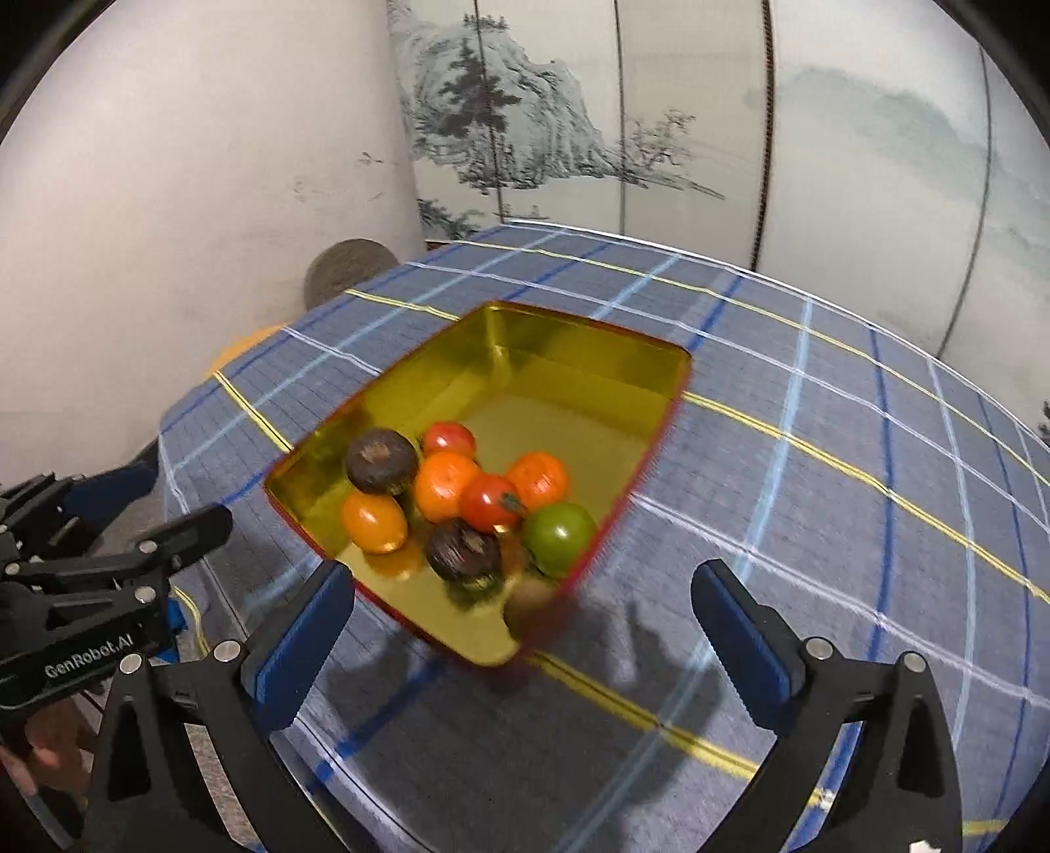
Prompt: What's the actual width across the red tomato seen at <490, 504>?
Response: I'd put it at 30 mm.

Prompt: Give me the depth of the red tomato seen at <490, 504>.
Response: Approximately 189 mm.

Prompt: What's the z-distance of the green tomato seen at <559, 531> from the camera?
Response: Estimated at 184 mm.

